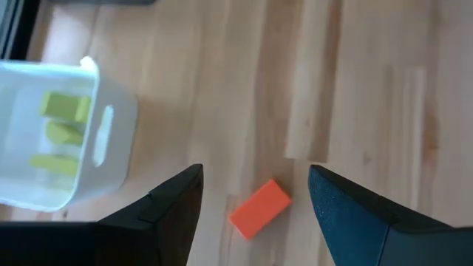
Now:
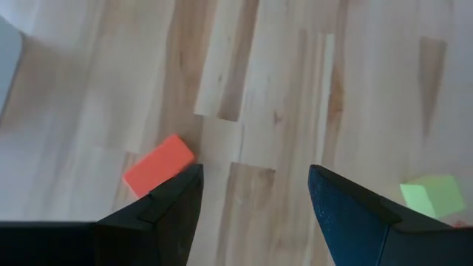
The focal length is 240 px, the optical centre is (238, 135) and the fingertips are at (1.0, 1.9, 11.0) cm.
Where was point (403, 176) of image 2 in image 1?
out of view
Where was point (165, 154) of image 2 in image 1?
[265, 197]
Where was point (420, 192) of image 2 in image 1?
out of view
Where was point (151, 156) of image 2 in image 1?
[252, 199]
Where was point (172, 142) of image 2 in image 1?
[270, 187]
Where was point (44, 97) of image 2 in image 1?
[158, 147]
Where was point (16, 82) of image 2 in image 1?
[136, 135]
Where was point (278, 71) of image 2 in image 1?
[365, 110]
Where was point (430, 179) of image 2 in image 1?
out of view
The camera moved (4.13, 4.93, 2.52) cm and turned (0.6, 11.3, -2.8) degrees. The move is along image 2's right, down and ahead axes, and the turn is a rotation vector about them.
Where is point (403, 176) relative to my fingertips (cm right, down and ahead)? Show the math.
In image 1: out of view, so can't triangulate
Depth by eye ≈ 23.9 cm
Right of the camera ≈ 16.6 cm
Down from the camera ≈ 4.1 cm
Offset = (right, down, depth) − fingertips = (16.6, 4.1, 23.9) − (1.0, 1.9, 11.0) = (15.6, 2.2, 12.9) cm
Would closing now pinch that exact spot? no
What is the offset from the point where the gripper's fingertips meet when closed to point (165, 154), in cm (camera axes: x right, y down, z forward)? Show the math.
In image 1: (265, 197)
Lens distortion: small
Without the rotation = (265, 197) rotated by (-0.6, -11.3, 2.8) degrees = (214, 200)
Parallax in x = 214 − 165 = 49 px
Pixels from centre = 214 − 238 = -24 px
Depth = (focal length × move right − pixels from centre × move ahead) / parallax = (240 × 4.13 − (-24) × 2.52) / 49 = (991.2 − (-60.48)) / 49 = 1051.68 / 49 = 21.5 cm
Right of the camera = (x − centre x) × depth / focal length = (165 − 238) × 21.5 / 240 = -6.5 cm
Down from the camera = (y − centre y) × depth / focal length = (154 − 135) × 21.5 / 240 = 1.7 cm
Offset = (right, down, depth) − fingertips = (-6.5, 1.7, 21.5) − (1.0, 1.9, 11.0) = (-7.5, -0.2, 10.5) cm
Would closing now pinch that exact spot? no
